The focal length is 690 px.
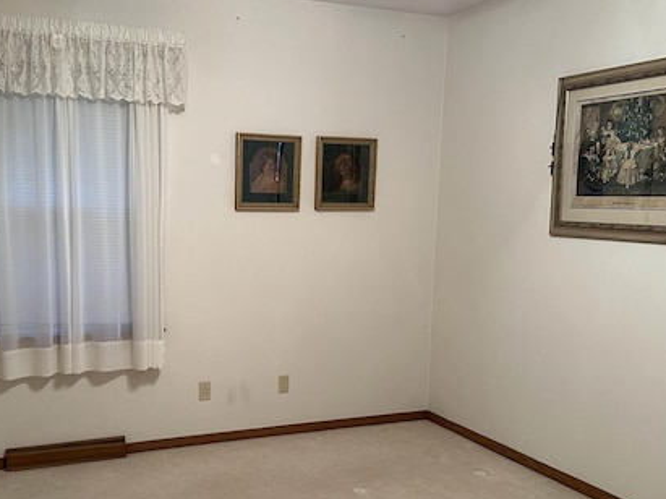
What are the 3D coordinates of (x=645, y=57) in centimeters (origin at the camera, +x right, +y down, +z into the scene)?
(138, -85, 329)

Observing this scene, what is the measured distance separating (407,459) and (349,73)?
7.55 feet

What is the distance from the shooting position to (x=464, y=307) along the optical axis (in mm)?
4362

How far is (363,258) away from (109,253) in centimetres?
161

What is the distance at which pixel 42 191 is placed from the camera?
3.41 metres

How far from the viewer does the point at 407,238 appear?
4542mm

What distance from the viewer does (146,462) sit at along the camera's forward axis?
11.9 ft

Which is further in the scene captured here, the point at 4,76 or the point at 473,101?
the point at 473,101

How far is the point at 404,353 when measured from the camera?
15.0 feet

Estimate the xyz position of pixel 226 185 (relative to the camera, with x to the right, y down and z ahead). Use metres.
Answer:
(-0.62, -0.37, 3.93)

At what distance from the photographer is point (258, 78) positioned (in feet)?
13.1

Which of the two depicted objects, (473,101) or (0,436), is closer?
(0,436)

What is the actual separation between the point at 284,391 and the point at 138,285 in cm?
116

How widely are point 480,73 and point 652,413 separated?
7.02ft

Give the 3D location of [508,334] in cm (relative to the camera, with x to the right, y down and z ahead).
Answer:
(99, 49, 402)

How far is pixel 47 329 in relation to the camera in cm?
346

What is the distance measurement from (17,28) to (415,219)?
259cm

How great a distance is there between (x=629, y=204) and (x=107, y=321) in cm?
266

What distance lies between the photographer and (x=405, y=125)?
14.7 ft

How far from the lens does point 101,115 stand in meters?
3.54
